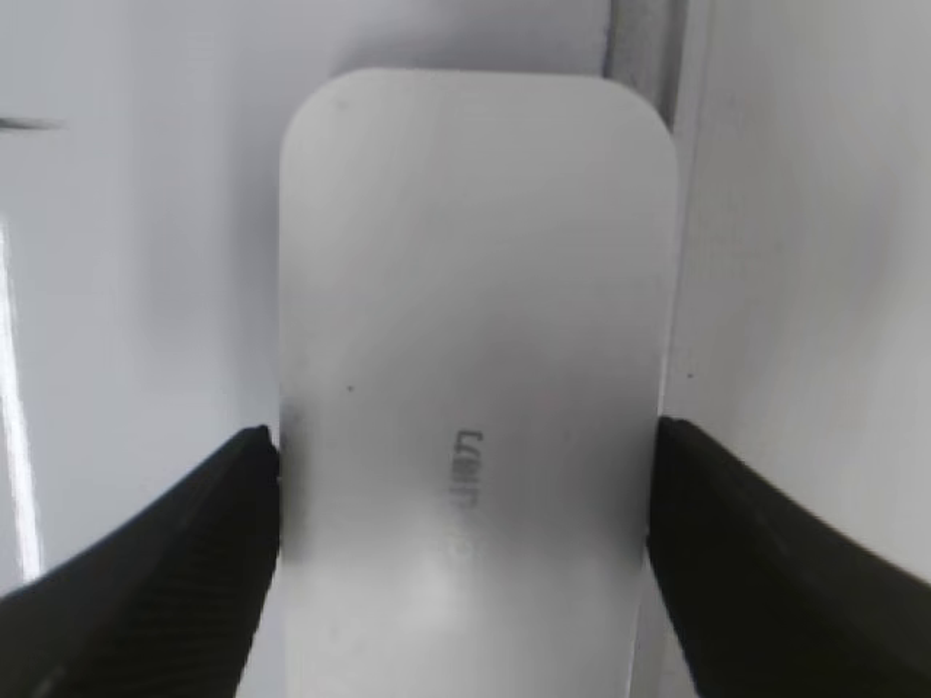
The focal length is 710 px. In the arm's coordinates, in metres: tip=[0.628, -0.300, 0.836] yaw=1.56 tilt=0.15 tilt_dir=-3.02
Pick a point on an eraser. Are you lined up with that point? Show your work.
Eraser: pixel (473, 378)
Spot straight below the gripper: (461, 472)
Gap right in the picture ≈ 0.002 m
Gap up in the picture ≈ 0.020 m
Picture right, in the arm's axes = (cos(yaw), sin(yaw)) = (cos(1.56), sin(1.56)) = (0.011, 1.000)
Picture up, in the arm's axes = (-sin(yaw), cos(yaw)) = (-1.000, 0.011)
Move = gap right · picture right + gap up · picture up = 0.002 · (0.011, 1.000) + 0.020 · (-1.000, 0.011) = (-0.020, 0.002) m
New position = tip + move = (0.628, -0.300) + (-0.020, 0.002) = (0.608, -0.298) m
Length of the move = √((-0.020)² + 0.002²) = 0.02010 m
Lined up (within 0.02 m)? 0.02010 ≥ 0.02, so no
